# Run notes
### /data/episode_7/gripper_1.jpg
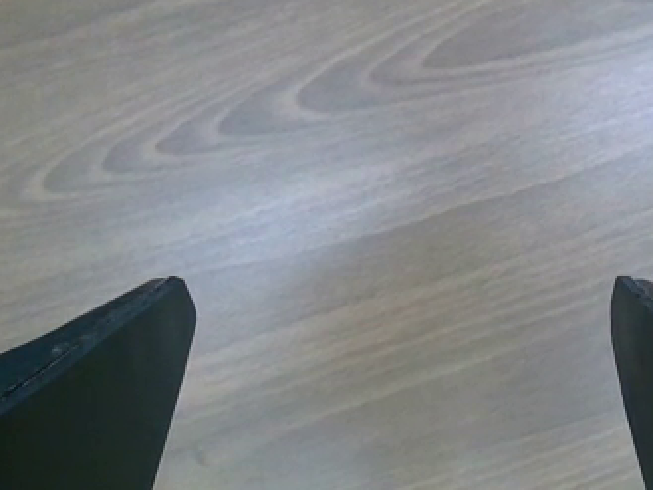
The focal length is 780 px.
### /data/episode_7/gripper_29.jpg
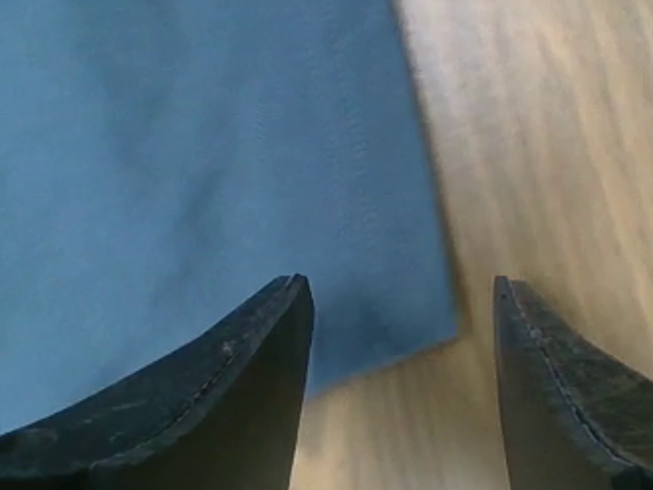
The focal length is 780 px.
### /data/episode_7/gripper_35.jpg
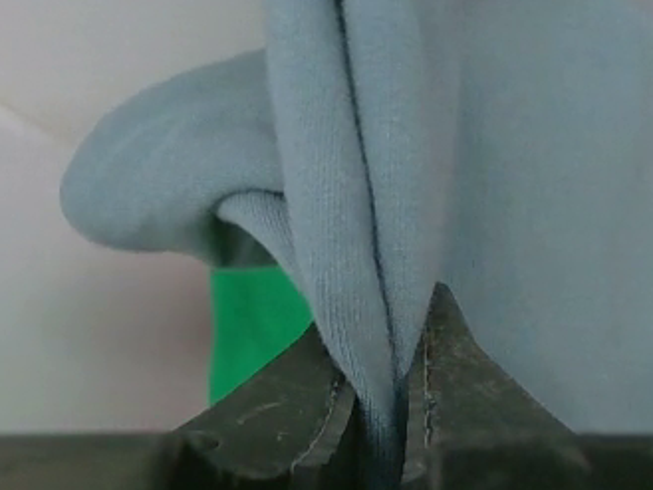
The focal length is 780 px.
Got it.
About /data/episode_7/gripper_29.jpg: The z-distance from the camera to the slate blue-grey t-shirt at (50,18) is 19 cm.
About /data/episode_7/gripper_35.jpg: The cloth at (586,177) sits 22 cm from the camera.
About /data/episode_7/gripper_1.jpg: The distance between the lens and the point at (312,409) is 34 cm.
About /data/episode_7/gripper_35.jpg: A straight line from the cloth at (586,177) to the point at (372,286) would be 14 cm long.
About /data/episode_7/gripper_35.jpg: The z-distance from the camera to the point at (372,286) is 10 cm.
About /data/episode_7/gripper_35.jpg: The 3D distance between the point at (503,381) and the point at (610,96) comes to 17 cm.
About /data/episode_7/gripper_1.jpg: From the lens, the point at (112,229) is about 34 cm away.
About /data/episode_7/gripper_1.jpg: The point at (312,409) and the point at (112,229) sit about 11 cm from each other.
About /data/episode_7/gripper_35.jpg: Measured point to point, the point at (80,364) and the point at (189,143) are 25 cm apart.
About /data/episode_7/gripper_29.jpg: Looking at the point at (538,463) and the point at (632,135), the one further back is the point at (632,135).
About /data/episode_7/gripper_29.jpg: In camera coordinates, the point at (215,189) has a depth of 18 cm.
